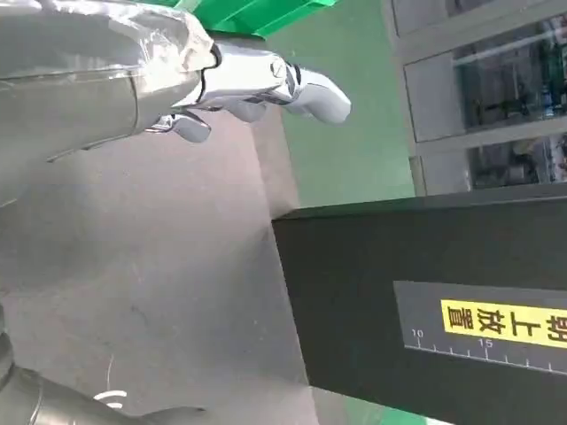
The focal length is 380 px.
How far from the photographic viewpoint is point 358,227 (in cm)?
25.0

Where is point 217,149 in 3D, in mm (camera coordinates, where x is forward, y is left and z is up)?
(253, 45, 43)

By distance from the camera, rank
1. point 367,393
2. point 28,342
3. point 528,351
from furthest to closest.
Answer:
point 367,393 → point 528,351 → point 28,342

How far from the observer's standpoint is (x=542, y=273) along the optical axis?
0.637ft

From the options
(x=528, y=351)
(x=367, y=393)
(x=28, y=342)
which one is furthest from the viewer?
(x=367, y=393)

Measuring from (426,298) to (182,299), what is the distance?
0.146 meters

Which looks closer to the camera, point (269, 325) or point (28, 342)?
point (28, 342)

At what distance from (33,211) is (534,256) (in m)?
0.237

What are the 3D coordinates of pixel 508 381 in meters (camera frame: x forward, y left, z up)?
(0.216, -0.124, -0.093)

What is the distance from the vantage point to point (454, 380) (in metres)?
0.235

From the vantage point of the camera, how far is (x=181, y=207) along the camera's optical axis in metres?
0.224

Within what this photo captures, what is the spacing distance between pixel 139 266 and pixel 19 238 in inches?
2.38

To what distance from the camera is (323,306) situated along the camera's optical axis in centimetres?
28.1

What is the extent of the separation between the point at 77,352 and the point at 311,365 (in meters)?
0.187

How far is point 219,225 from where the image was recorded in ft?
0.818

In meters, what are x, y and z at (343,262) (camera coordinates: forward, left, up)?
(0.262, -0.040, -0.034)

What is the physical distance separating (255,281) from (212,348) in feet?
0.189

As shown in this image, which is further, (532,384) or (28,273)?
(532,384)

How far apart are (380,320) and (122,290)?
0.164 metres

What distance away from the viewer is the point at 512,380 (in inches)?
8.46

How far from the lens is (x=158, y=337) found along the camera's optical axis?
0.674ft

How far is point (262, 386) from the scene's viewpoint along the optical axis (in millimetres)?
273
